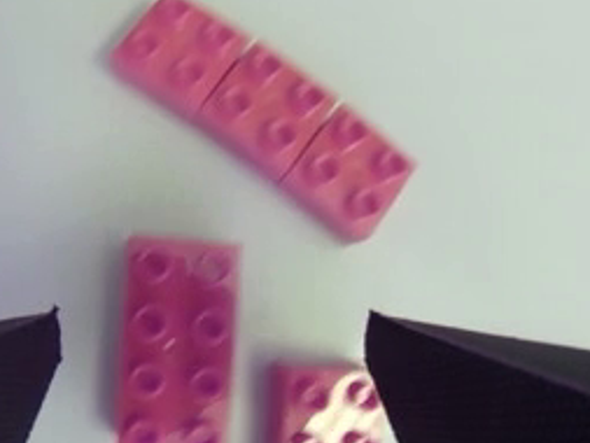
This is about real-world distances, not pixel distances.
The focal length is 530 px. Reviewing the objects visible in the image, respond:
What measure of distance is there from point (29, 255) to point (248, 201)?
71 millimetres

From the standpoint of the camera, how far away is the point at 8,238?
146 mm

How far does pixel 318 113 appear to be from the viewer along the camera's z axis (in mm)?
157

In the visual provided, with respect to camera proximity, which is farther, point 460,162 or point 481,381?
point 460,162

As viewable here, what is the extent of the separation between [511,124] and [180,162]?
0.433 ft

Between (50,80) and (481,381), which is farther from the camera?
(50,80)

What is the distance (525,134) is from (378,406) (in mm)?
125

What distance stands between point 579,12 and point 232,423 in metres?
0.243

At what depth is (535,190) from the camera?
20.0 cm

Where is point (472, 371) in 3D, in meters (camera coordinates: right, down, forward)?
(0.029, 0.024, 0.079)

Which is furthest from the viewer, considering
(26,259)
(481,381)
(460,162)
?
(460,162)

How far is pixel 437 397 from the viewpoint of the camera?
89 mm

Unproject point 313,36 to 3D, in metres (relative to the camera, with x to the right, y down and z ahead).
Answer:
(0.008, -0.066, 0.182)

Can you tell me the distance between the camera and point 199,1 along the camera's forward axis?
173 millimetres

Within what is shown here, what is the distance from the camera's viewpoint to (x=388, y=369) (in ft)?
0.352

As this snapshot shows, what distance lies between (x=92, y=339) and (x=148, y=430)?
35 mm

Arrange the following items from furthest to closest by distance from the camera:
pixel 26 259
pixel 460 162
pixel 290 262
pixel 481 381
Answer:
pixel 460 162 → pixel 290 262 → pixel 26 259 → pixel 481 381

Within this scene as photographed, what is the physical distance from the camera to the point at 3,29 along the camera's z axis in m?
0.153

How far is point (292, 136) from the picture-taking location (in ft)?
0.495

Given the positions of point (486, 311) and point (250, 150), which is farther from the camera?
point (486, 311)

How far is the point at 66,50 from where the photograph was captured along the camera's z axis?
0.519 ft

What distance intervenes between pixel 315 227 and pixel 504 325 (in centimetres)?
8.4

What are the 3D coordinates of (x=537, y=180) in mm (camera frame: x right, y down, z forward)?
(100, -15, 201)
